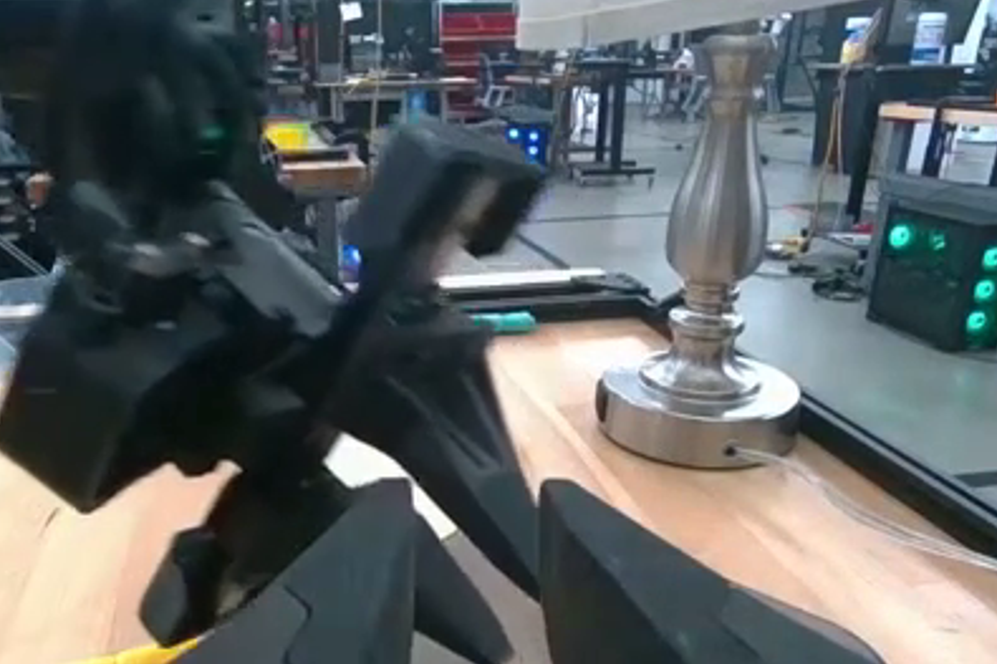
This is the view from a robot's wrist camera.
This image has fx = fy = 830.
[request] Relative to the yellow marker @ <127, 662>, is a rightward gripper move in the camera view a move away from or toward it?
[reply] away from
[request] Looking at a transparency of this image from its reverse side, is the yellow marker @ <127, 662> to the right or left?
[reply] right
